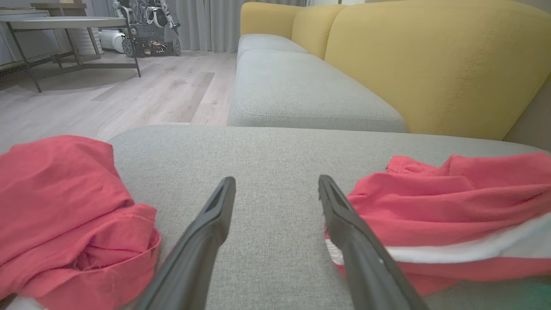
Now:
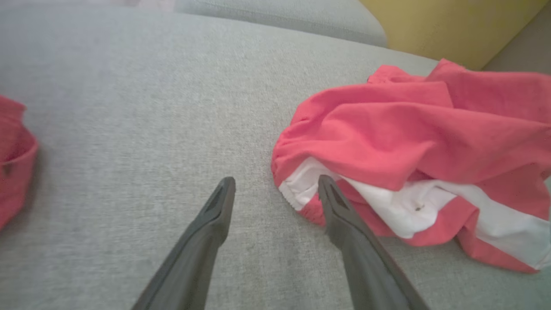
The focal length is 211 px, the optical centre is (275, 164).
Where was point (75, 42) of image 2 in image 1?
[174, 159]
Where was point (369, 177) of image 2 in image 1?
hidden
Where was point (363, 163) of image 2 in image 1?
hidden
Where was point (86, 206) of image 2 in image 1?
hidden
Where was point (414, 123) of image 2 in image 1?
[410, 214]
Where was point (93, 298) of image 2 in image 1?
out of view
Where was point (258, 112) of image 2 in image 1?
[298, 203]
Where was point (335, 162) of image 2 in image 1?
hidden
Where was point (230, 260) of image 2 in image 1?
out of view
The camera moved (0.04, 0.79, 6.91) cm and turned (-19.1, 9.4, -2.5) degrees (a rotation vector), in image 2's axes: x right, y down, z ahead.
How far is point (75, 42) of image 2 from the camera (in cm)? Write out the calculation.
Match in image 1: (174, 159)
Lens distortion: too large to triangulate
Estimated depth: about 19.5 cm
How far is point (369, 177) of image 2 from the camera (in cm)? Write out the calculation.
Match in image 1: hidden, so can't triangulate
Estimated depth: about 10.5 cm
